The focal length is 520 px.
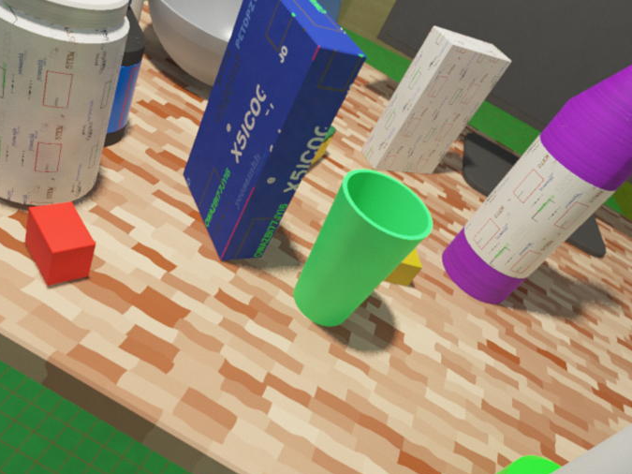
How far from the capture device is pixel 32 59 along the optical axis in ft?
0.907

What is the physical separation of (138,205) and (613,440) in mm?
344

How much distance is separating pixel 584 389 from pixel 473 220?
0.591 ft

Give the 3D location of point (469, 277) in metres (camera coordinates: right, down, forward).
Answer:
(0.145, 0.038, 0.488)

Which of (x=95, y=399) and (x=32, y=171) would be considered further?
(x=32, y=171)

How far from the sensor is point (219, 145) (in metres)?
0.383

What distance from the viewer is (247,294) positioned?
378mm

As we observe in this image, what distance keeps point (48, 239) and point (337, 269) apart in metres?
0.178

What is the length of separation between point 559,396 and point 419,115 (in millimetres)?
305

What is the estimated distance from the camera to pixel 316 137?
334 mm

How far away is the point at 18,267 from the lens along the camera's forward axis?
0.315m

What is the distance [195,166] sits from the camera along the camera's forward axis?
420 mm

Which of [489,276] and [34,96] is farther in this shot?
[489,276]

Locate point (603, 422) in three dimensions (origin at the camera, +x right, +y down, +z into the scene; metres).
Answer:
(0.247, 0.159, 0.447)

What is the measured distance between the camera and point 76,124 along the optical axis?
1.036 ft

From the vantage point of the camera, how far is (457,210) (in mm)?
609
